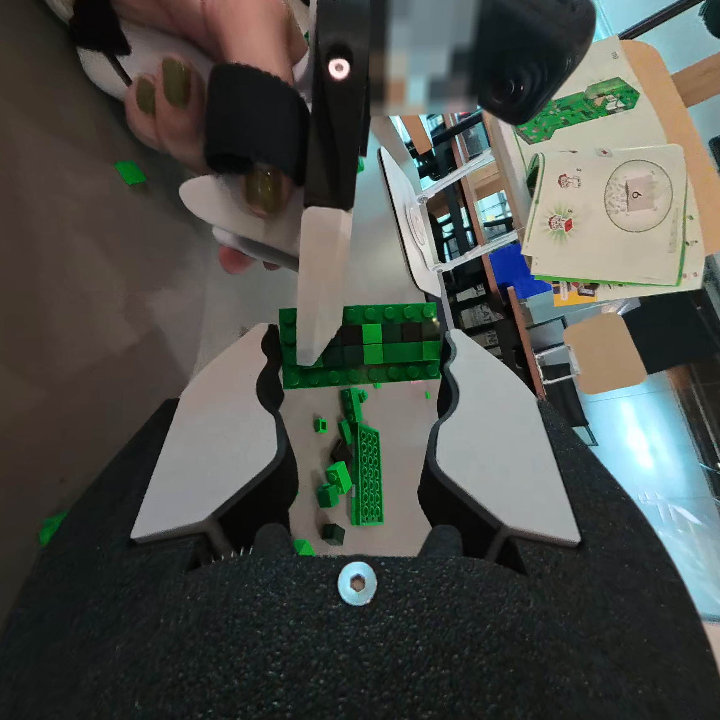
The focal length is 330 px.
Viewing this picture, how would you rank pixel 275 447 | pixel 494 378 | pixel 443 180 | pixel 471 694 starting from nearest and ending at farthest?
pixel 471 694, pixel 275 447, pixel 494 378, pixel 443 180

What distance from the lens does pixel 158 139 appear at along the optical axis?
0.13 meters

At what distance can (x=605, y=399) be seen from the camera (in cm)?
323.3

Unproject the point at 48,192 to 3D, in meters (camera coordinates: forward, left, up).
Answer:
(0.108, 0.102, 0.055)

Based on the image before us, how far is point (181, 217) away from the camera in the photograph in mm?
151

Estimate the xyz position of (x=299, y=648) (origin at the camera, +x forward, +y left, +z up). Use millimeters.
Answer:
(44, 8, -37)

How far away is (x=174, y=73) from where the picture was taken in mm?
108

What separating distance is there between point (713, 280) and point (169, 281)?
14.310 feet

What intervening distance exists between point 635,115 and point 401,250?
354mm

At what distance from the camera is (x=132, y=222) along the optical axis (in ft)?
0.43

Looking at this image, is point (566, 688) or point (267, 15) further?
point (267, 15)

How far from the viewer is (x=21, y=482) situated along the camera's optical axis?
0.289ft

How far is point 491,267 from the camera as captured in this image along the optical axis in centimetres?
177.4

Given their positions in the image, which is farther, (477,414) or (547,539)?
(477,414)

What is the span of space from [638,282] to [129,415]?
0.52 m

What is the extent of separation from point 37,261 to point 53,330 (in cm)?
2.2

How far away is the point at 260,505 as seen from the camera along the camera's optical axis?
0.223 feet

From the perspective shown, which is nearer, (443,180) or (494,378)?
(494,378)

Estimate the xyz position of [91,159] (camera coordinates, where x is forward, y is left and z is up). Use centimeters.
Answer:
(12.2, 9.9, 7.5)

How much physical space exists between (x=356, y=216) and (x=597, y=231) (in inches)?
11.53

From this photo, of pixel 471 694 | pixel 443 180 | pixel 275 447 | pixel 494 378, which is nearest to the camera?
pixel 471 694

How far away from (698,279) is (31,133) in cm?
59.5

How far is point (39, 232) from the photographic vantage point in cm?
10.4
